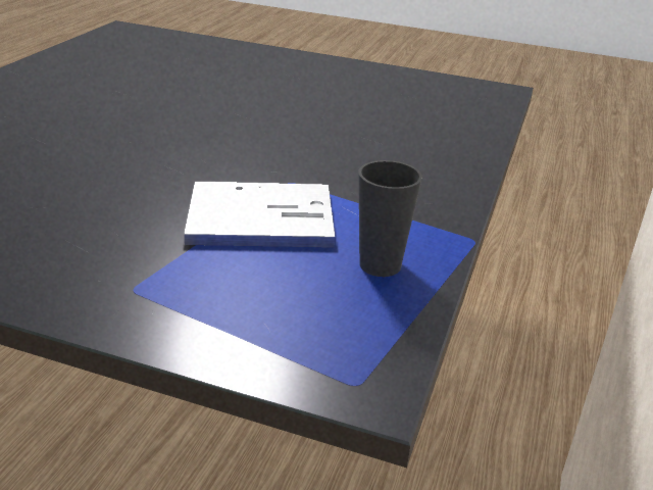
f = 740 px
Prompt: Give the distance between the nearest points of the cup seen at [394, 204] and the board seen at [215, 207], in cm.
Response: 3.6

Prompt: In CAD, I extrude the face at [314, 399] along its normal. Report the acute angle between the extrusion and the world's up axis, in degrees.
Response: 0

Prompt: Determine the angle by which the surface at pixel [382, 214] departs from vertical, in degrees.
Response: 5

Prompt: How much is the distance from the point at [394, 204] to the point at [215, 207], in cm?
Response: 24.2

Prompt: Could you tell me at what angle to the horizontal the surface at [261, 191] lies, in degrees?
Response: 0

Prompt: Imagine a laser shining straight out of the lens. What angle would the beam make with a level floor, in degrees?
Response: 31

